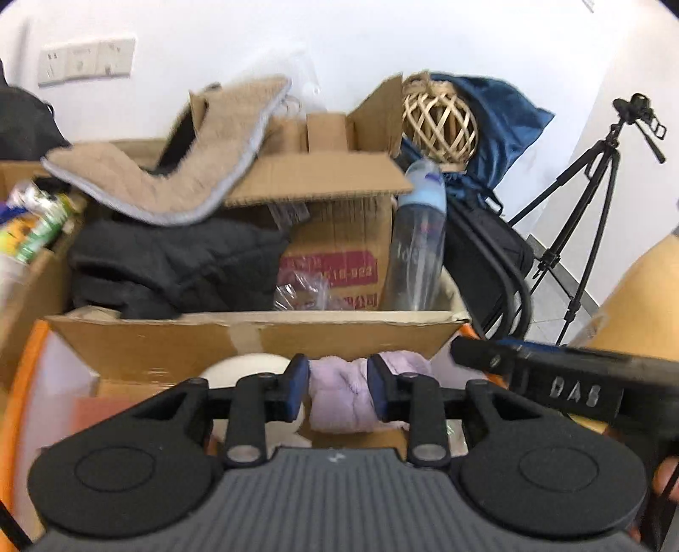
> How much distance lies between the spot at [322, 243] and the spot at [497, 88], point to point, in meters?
0.549 m
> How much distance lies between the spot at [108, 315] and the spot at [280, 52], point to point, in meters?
0.581 m
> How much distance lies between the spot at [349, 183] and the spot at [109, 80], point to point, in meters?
0.616 m
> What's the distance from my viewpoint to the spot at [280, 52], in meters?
0.505 m
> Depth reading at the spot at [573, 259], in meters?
1.693 m
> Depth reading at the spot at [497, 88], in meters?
0.532 m
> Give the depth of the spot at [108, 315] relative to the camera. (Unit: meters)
0.193 m
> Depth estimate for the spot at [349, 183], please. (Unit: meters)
0.287 m
